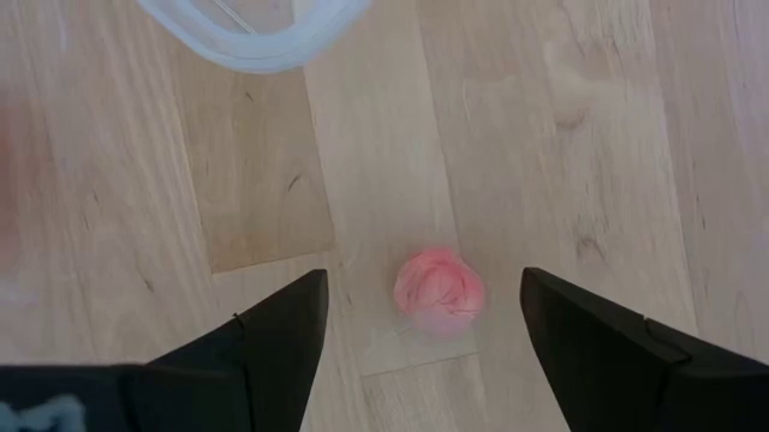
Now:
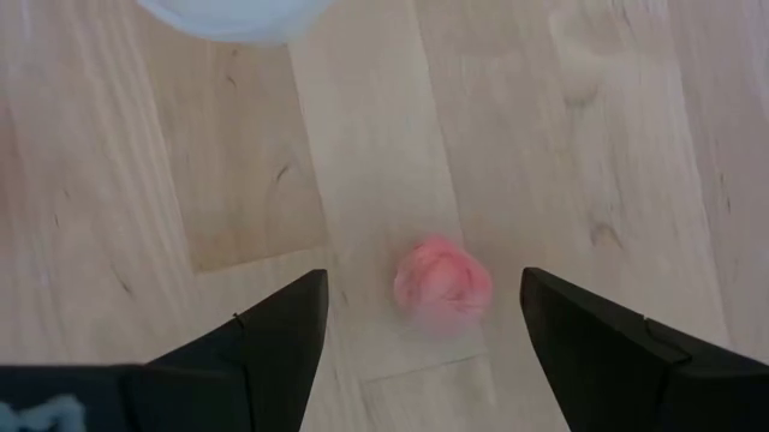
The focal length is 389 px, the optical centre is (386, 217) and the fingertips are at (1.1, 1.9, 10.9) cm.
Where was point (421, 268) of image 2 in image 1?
[420, 274]
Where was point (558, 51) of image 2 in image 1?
[551, 76]
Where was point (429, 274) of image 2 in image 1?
[427, 280]
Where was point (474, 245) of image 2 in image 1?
[469, 255]
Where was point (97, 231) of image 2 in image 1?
[123, 232]
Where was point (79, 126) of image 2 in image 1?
[109, 135]
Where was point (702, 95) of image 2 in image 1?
[682, 119]
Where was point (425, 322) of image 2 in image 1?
[423, 323]
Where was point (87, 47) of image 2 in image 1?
[118, 63]
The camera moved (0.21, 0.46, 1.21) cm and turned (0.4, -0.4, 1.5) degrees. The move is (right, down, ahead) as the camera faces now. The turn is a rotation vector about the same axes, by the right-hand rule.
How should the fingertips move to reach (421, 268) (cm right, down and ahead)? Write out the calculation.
Same point in image 1: (420, 274)
Lens distortion: small
Without the rotation = (420, 274) rotated by (-0.4, 0.4, -1.5) degrees = (424, 276)
Parallax in y = 276 − 268 = 8 px, too small to triangulate
Estimated depth ≈ 12.5 cm
Right of the camera = (x − centre x) × depth / focal length = (421 − 386) × 12.5 / 389 = 1.1 cm
Down from the camera = (y − centre y) × depth / focal length = (268 − 217) × 12.5 / 389 = 1.6 cm
From the fingertips = (right, down, depth) − fingertips = (1.1, 1.6, 12.5) − (1.1, 1.9, 10.9) = (0.0, -0.3, 1.6) cm
Would closing now pinch that exact spot? no
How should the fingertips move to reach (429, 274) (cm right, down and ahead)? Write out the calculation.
Same point in image 1: (427, 280)
Lens distortion: small
Without the rotation = (427, 280) rotated by (-0.4, 0.4, -1.5) degrees = (431, 282)
Parallax in y = 282 − 274 = 8 px, too small to triangulate
Estimated depth ≈ 12.3 cm
Right of the camera = (x − centre x) × depth / focal length = (429 − 386) × 12.3 / 389 = 1.4 cm
Down from the camera = (y − centre y) × depth / focal length = (274 − 217) × 12.3 / 389 = 1.8 cm
From the fingertips = (right, down, depth) − fingertips = (1.4, 1.8, 12.3) − (1.1, 1.9, 10.9) = (0.3, -0.1, 1.4) cm
Would closing now pinch that exact spot? maybe
